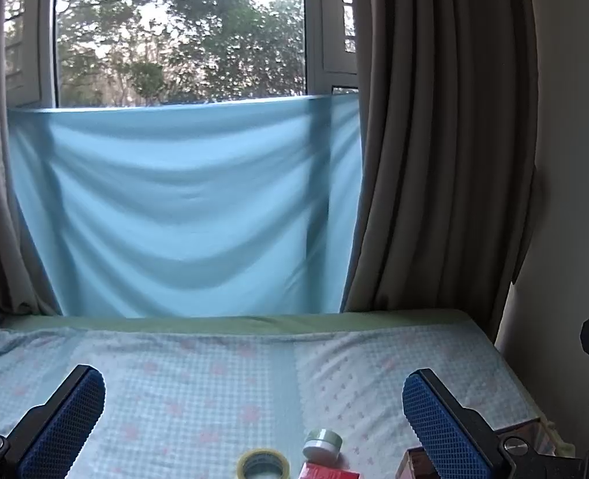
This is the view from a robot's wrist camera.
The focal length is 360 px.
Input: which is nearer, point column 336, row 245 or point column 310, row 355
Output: point column 310, row 355
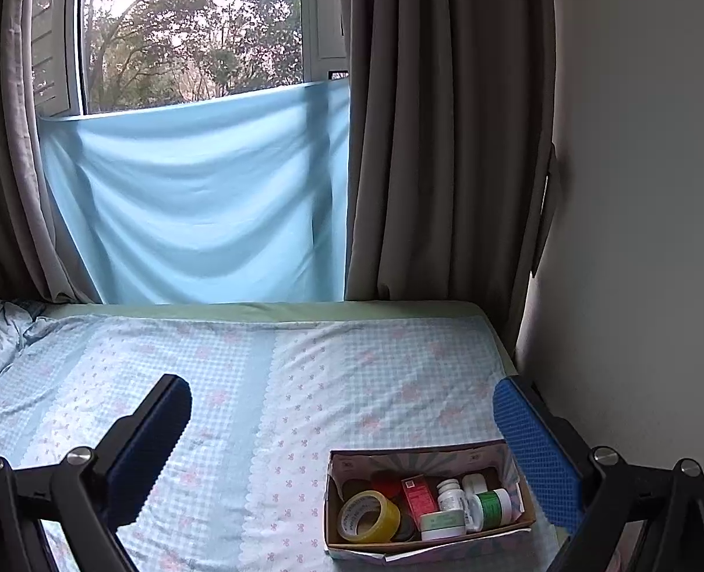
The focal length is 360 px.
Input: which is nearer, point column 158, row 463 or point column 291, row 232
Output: point column 158, row 463
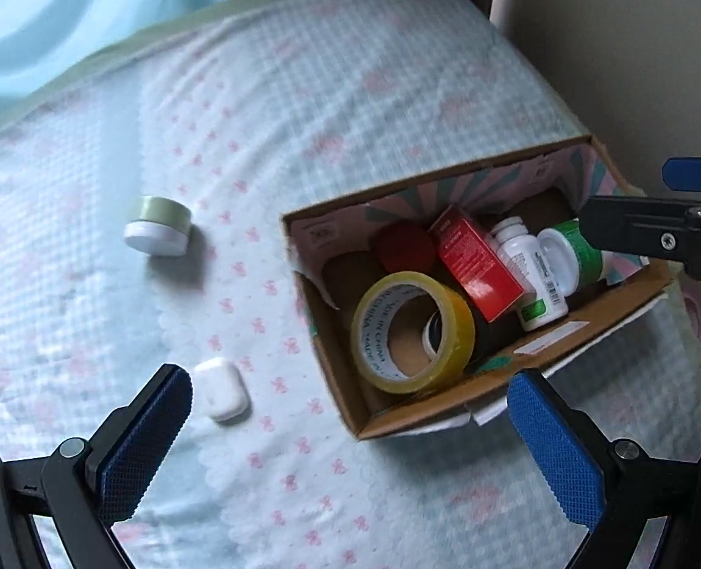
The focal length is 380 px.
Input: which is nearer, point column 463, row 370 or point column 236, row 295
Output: point column 463, row 370
